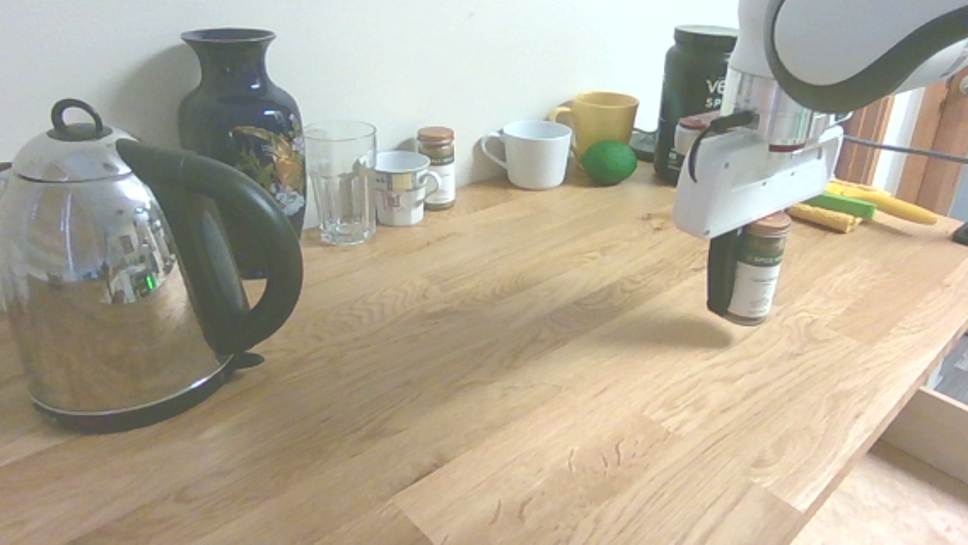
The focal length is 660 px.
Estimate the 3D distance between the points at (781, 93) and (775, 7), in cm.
11.5
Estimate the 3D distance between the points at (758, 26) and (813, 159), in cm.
15.3
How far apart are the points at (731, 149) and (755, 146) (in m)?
0.031
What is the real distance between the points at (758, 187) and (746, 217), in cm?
2.9
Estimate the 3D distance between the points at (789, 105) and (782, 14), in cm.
12.6
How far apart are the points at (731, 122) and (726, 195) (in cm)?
5.8
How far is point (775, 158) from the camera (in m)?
0.566
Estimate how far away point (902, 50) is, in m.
0.369
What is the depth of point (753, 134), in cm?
54.2
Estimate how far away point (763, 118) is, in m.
0.528
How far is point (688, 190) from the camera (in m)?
0.530
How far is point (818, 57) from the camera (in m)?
0.393
